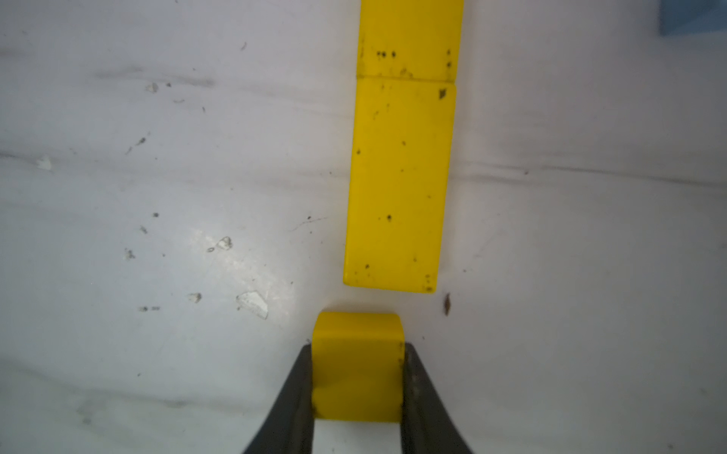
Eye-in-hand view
Q: The gripper should point straight at the small yellow block at <405, 111>. How far must it move in each in-plane direction? (Unit: mm) Roughly is fine. Answer in a sentence.
A: In the plane normal to the approach direction, the tool must move to align with the small yellow block at <405, 111> by 14 mm to the right and 81 mm up.
Q: Find the depth of the small yellow block at <405, 111>. (Unit: mm) Roughly is fine. Answer in a sentence.
A: The distance from the camera to the small yellow block at <405, 111> is 76 mm.
